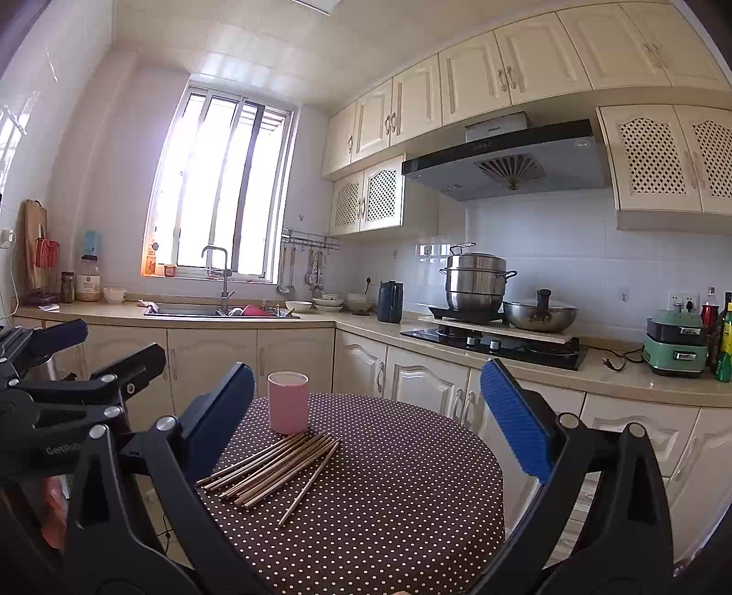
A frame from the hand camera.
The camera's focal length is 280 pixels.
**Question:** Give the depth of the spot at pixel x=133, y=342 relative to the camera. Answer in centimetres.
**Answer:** 85.7 cm.

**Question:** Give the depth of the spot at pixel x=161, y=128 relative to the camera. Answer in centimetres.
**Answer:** 124.9 cm.

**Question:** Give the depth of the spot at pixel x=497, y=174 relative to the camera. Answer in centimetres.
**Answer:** 115.7 cm.

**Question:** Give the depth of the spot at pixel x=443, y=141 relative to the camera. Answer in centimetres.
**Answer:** 131.4 cm.

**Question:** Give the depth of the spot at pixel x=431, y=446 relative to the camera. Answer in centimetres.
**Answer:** 48.0 cm.

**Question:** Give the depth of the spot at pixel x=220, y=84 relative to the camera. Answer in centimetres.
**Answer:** 147.9 cm.

